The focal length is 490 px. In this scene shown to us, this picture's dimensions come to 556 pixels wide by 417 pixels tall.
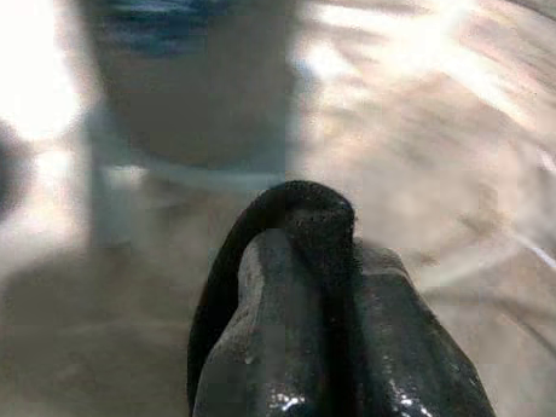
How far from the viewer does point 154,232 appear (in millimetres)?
896

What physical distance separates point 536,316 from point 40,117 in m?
1.06

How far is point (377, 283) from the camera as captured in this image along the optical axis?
7.0 centimetres

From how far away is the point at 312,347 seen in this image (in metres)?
0.06

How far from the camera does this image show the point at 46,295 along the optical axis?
0.83 metres

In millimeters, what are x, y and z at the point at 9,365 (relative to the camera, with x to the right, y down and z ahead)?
(-436, 255, 794)

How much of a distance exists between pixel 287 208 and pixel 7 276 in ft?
2.87

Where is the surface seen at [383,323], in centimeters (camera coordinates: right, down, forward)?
(1.4, 1.5, 6.3)

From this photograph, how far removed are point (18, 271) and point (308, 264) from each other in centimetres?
88.8

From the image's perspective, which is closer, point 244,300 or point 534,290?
point 244,300

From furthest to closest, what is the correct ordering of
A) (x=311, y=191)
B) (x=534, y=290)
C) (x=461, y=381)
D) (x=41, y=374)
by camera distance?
(x=534, y=290) → (x=41, y=374) → (x=311, y=191) → (x=461, y=381)

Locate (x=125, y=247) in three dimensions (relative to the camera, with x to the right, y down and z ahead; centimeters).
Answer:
(-27.1, 6.9, 87.6)

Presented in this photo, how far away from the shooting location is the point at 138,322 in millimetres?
830

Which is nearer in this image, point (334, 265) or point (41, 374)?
point (334, 265)

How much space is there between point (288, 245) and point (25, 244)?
0.89m

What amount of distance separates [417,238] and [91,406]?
0.67m

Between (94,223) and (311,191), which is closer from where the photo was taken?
(311,191)

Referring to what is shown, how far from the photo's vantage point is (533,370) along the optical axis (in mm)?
895

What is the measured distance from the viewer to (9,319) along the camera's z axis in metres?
0.81

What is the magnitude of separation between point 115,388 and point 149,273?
196mm

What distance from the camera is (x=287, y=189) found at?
102 mm

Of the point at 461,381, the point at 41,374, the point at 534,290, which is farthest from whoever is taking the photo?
the point at 534,290

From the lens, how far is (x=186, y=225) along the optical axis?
0.91 meters
